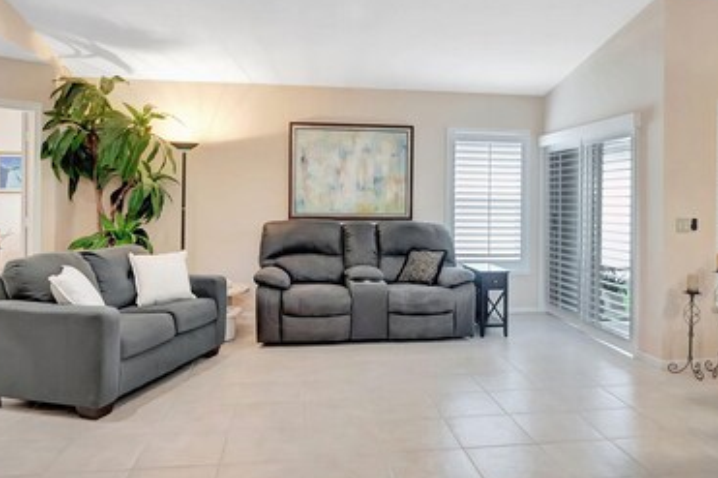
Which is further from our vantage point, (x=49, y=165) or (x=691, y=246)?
(x=49, y=165)

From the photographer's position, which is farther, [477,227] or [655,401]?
[477,227]

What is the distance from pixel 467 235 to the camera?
6080 millimetres

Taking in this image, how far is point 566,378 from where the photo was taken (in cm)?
401

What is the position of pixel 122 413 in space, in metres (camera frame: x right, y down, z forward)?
(-1.39, 1.02, 3.42)

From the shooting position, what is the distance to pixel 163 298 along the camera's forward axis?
171 inches

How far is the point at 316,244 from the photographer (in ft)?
18.3

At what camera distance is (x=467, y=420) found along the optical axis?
3273 millimetres

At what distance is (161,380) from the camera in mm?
4010

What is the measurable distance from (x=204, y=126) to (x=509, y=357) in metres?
3.81

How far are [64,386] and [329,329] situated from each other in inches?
85.7

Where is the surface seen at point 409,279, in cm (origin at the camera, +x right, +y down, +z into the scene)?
(49, 38, 538)

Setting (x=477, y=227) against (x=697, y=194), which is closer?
(x=697, y=194)

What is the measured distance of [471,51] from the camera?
4965 millimetres

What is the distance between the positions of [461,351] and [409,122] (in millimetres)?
2536

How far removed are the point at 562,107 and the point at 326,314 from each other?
3.21 metres

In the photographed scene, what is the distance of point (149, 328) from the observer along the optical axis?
3723mm

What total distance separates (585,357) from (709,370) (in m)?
0.87

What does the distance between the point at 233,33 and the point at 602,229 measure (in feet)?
12.1

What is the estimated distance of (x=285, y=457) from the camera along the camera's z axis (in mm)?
2839

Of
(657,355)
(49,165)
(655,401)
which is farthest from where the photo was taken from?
(49,165)

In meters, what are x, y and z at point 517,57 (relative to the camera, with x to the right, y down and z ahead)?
(1.50, -1.72, 5.07)

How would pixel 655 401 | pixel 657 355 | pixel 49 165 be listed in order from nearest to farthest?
1. pixel 655 401
2. pixel 657 355
3. pixel 49 165
